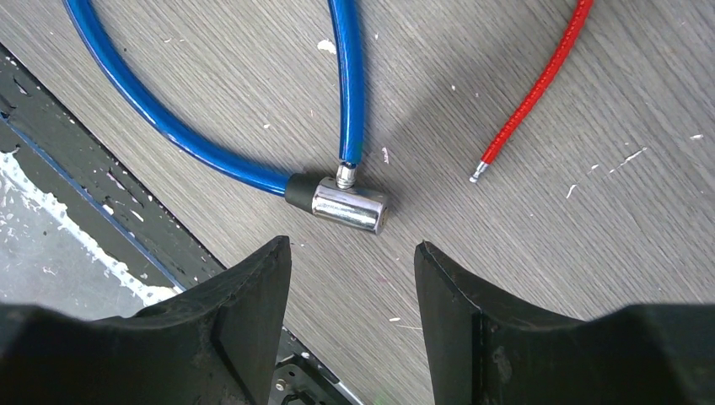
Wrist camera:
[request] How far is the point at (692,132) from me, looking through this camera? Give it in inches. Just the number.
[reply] 6.0
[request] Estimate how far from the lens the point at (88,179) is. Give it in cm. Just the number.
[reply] 30.8
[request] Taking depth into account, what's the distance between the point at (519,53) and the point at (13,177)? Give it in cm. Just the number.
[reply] 43.7
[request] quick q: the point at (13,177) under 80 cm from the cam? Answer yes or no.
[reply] yes
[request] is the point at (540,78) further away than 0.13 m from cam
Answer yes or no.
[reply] yes
